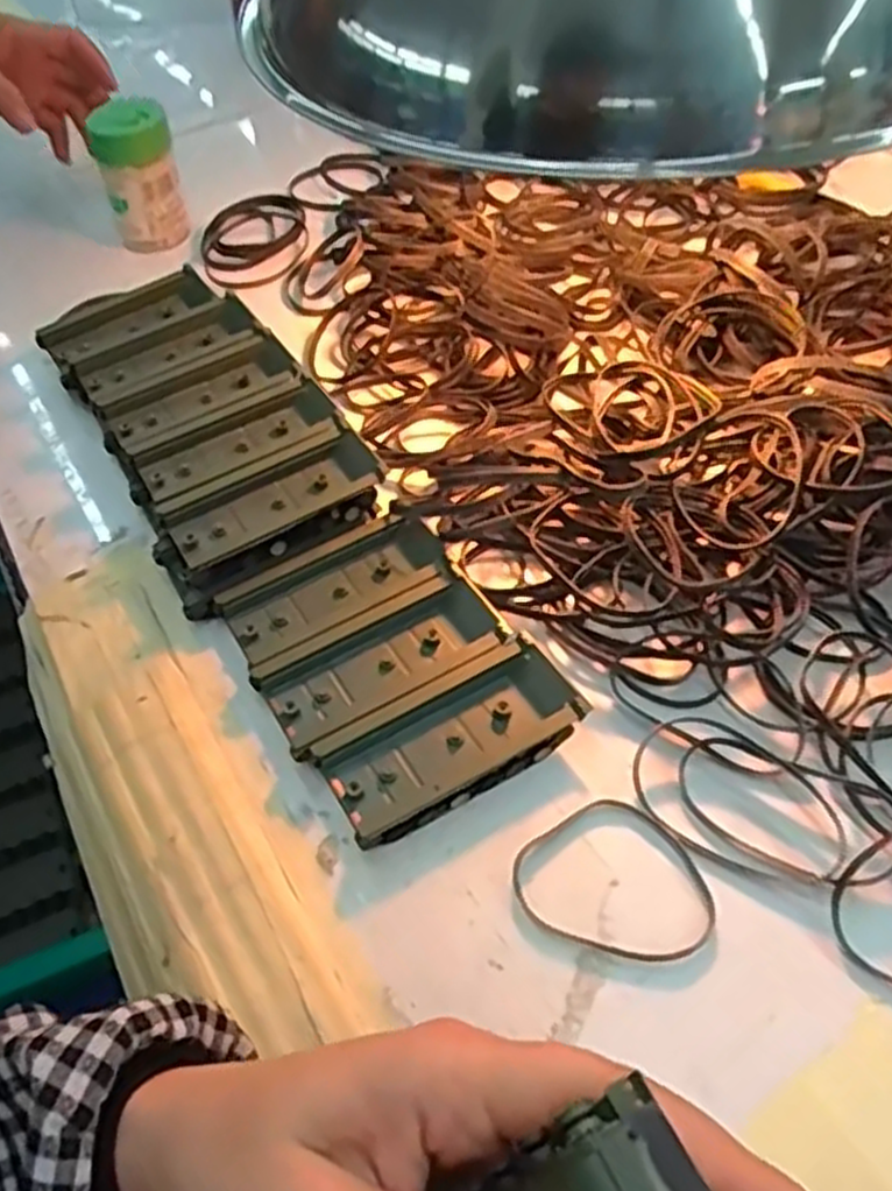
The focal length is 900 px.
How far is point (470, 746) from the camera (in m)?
0.335
